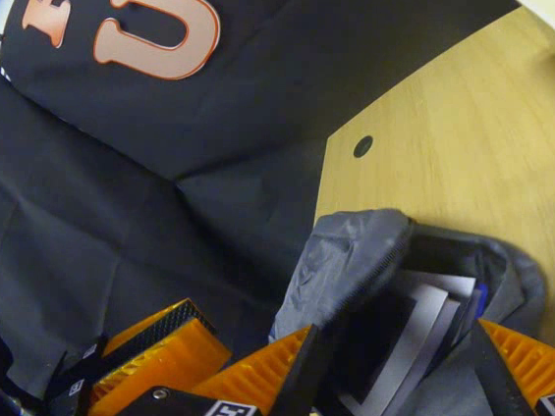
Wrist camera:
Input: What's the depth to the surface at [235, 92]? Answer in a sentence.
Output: The surface at [235, 92] has a depth from the camera of 684 mm.
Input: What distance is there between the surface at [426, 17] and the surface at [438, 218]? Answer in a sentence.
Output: Between the surface at [426, 17] and the surface at [438, 218], the distance is 435 mm.
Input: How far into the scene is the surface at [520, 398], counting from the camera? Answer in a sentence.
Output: The distance from the camera to the surface at [520, 398] is 57 mm.
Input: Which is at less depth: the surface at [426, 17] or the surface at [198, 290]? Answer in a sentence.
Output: Of the surface at [426, 17] and the surface at [198, 290], the one in front from the camera's view is the surface at [426, 17].
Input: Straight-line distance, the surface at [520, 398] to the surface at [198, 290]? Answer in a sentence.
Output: The distance separating the surface at [520, 398] and the surface at [198, 290] is roughly 953 mm.
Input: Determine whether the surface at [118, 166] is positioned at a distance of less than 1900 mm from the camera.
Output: Yes
